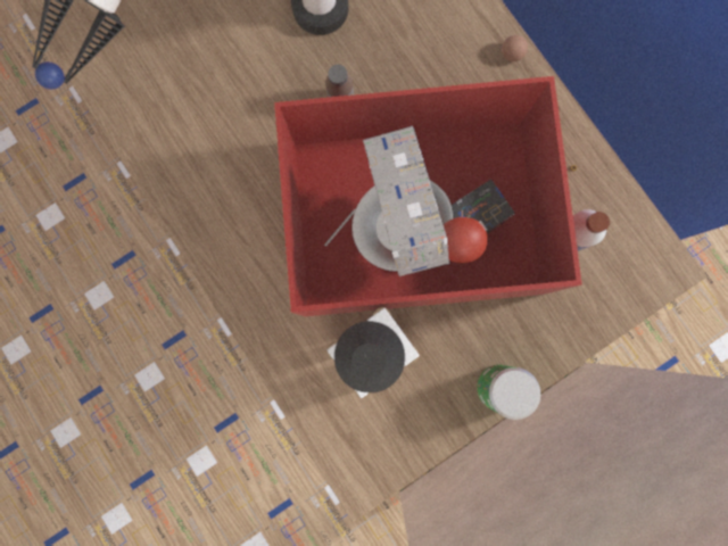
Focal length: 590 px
deeper of the bottle at (369, 356) and the ball at (49, 75)	the ball
depth reading for the can at (509, 391)	85.0 cm
point (73, 229) camera distance	195.4 cm
point (469, 135) camera depth	100.3 cm
depth at point (72, 38)	103.6 cm
